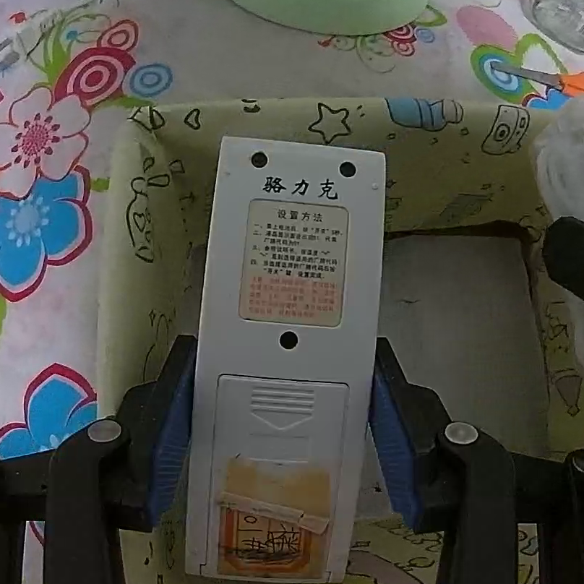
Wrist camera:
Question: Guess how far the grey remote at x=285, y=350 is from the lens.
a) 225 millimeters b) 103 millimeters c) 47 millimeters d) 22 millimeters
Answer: b

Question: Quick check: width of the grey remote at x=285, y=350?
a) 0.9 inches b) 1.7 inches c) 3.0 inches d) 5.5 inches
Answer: b

